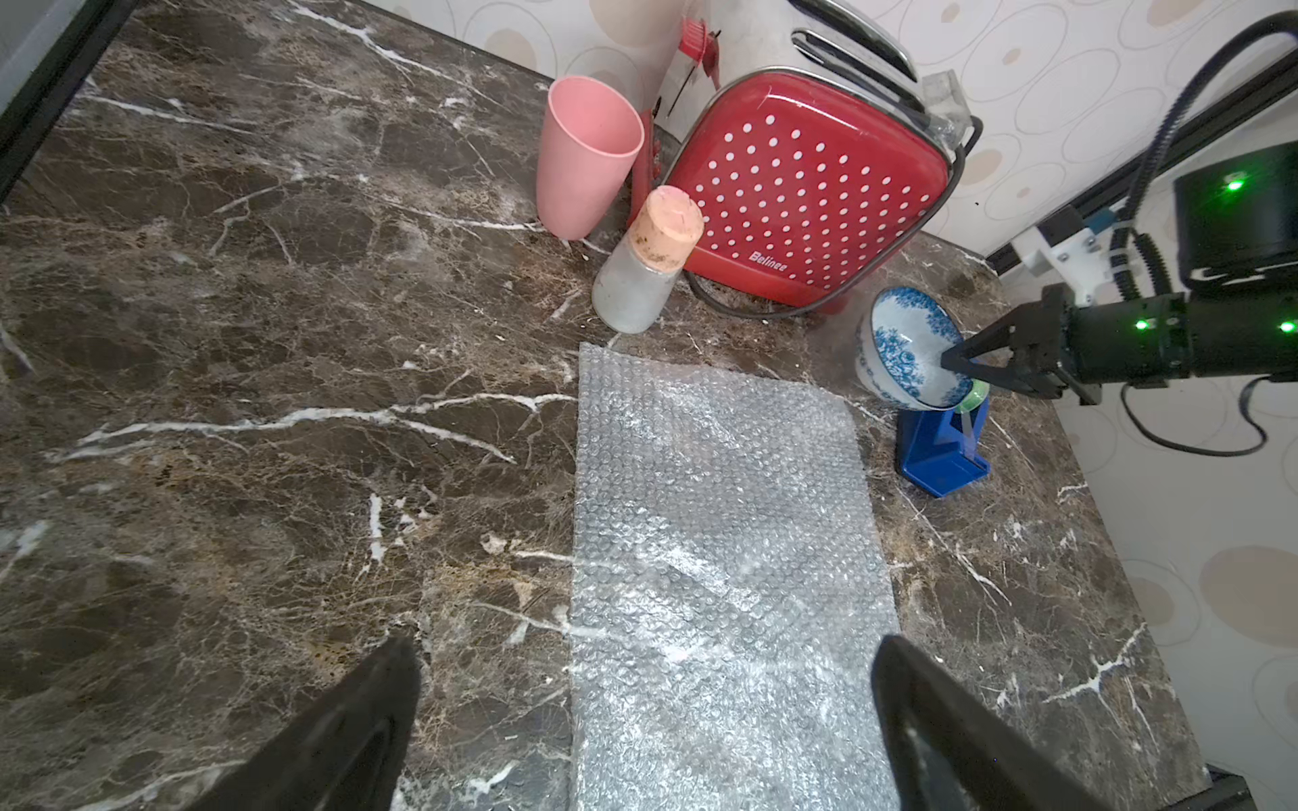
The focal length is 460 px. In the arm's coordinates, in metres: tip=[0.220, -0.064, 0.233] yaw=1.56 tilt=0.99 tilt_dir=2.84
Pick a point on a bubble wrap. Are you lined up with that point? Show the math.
Bubble wrap: pixel (716, 561)
Spot straight below the gripper: (499, 650)
Offset right in the image ≈ 0.161 m
Offset up in the image ≈ 0.059 m
Image right, in the arm's axes = (cos(yaw), sin(yaw)) = (cos(1.56), sin(1.56)) = (0.011, 1.000)
Image up, in the arm's axes = (-sin(yaw), cos(yaw)) = (-1.000, 0.011)
Move = offset right · image right + offset up · image up = 0.161 · (0.011, 1.000) + 0.059 · (-1.000, 0.011) = (-0.057, 0.162) m
Goal = tip + move = (0.220, -0.064) + (-0.057, 0.162) = (0.163, 0.098) m
Distance to move = √((-0.057)² + 0.162²) = 0.172 m
Lined up (within 0.02 m)? 0.172 ≥ 0.02, so no
